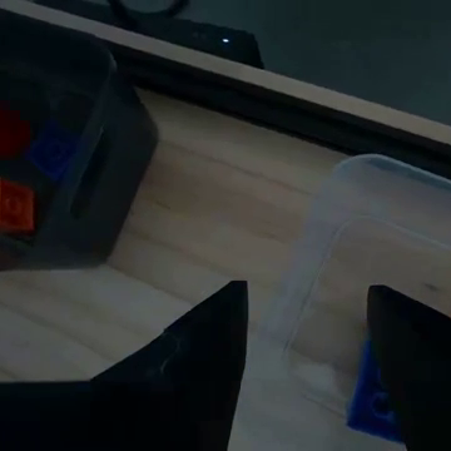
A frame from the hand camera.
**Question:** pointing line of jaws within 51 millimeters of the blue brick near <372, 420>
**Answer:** nope

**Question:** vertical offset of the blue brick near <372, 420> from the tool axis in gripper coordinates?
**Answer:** down: 118 millimeters

